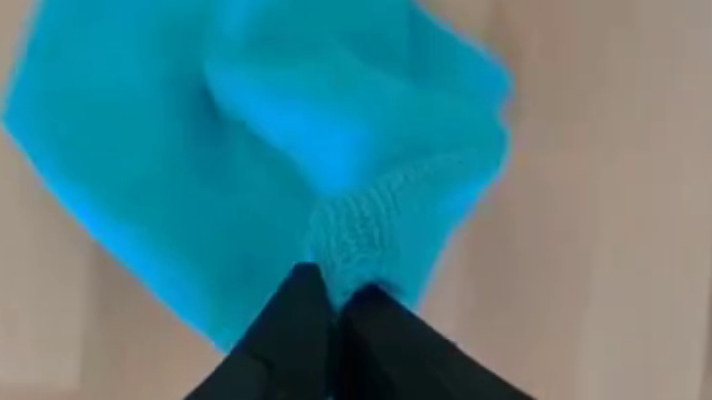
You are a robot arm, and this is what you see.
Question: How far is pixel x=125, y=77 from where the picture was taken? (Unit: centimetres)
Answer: The distance from the camera to pixel x=125, y=77 is 22.3 centimetres.

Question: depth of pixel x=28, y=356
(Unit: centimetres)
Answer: The range from the camera to pixel x=28, y=356 is 23.0 centimetres.

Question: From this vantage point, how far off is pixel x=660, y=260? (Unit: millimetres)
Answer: Pixel x=660, y=260 appears at a camera distance of 251 millimetres.

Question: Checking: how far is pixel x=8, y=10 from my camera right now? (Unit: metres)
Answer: From the viewpoint of this photo, pixel x=8, y=10 is 0.229 metres away.

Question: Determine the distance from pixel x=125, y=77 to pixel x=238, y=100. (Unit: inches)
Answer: Taking depth into account, pixel x=125, y=77 and pixel x=238, y=100 are 1.8 inches apart.

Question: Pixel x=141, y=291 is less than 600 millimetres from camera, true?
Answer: yes

